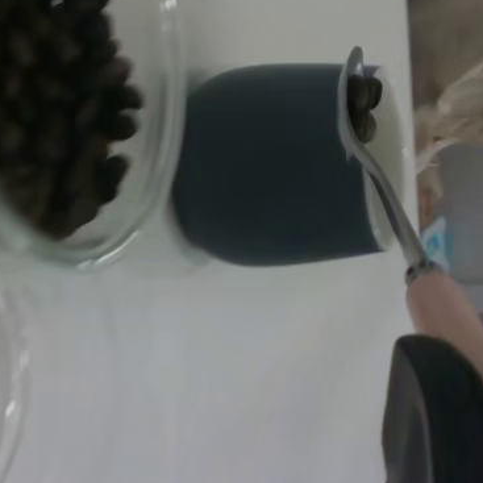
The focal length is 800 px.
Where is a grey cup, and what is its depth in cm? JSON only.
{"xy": [271, 170], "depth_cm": 32.8}
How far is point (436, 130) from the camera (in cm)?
124.4
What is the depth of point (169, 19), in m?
0.36
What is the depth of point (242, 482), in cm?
43.3
